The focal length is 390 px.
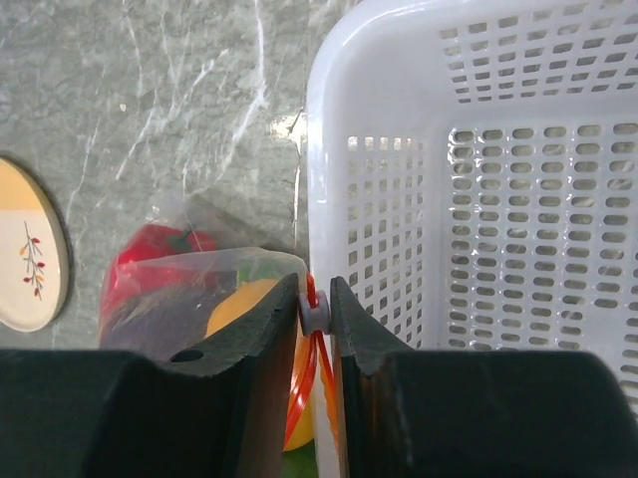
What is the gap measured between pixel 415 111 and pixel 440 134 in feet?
0.121

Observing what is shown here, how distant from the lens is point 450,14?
0.454ft

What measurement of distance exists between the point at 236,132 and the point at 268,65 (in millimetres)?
56

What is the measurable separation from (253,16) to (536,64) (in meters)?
0.198

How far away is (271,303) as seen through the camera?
0.369 ft

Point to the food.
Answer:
(151,249)

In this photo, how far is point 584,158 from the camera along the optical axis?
0.687 feet

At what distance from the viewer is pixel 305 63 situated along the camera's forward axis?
0.881ft

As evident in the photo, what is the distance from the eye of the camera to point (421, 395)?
32 mm

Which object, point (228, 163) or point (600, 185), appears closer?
point (600, 185)

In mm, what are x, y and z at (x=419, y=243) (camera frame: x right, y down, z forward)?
(56, 4, 238)

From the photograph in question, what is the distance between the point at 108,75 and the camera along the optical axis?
347mm

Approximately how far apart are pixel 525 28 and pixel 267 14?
19.2 cm

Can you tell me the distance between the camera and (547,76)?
17.9 centimetres

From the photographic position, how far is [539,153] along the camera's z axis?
0.218 m

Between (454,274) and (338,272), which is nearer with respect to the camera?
(338,272)

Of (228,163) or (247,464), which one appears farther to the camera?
(228,163)

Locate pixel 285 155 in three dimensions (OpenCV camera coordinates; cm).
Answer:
(-3.0, -6.0, 29.0)
